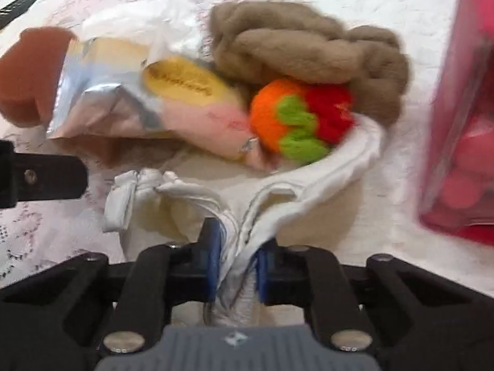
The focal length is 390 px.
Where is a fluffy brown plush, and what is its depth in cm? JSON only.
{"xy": [307, 48], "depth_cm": 18.7}
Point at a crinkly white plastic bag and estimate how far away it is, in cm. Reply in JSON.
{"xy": [142, 17], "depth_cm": 30.7}
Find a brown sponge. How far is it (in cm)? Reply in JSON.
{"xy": [26, 76], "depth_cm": 21.8}
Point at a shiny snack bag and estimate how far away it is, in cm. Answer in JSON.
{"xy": [147, 100], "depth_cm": 19.0}
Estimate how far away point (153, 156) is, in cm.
23.3
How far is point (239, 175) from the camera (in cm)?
21.7
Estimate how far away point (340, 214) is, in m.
0.20
